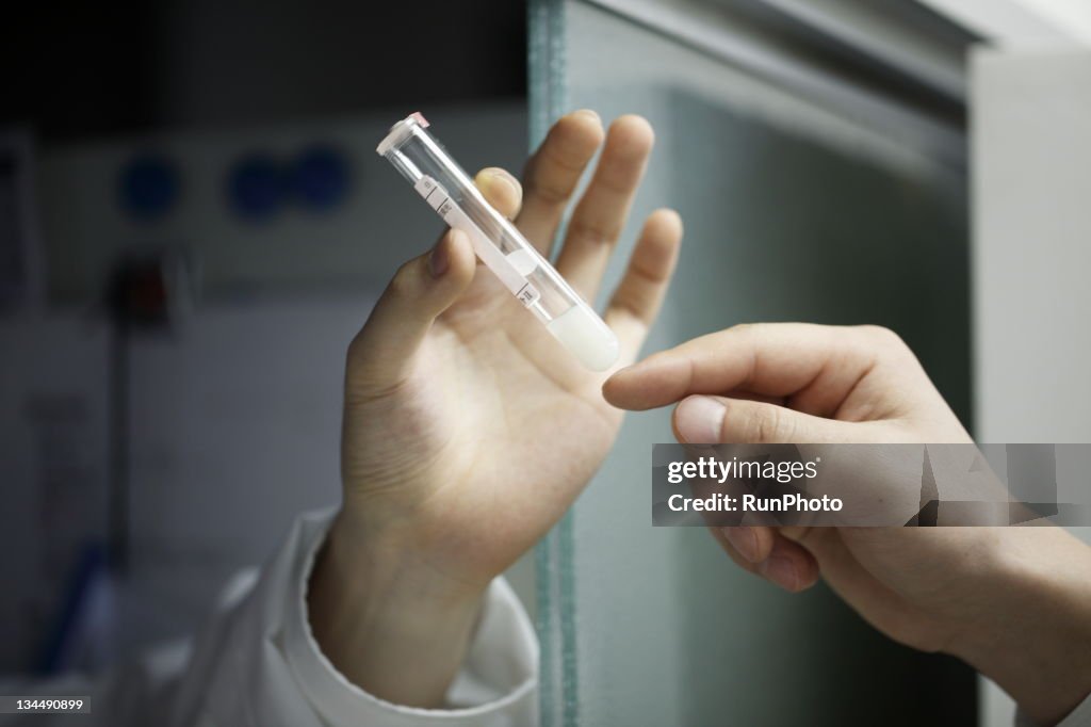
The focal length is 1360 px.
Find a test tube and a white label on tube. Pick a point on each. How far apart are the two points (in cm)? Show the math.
Test tube: at (498, 242), depth ≈ 41.6 cm
White label on tube: at (478, 240), depth ≈ 41.3 cm
Gap across the image ≈ 0.6 cm
Depth gap = 41.6 - 41.3 = 0.3 cm
Total distance = sqrt(gap across the image^2 + depth gap^2) = sqrt(0.6^2 + 0.3^2) = 0.7 cm
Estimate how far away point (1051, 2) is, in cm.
57.1
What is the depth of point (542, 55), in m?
0.445
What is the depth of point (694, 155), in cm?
51.2
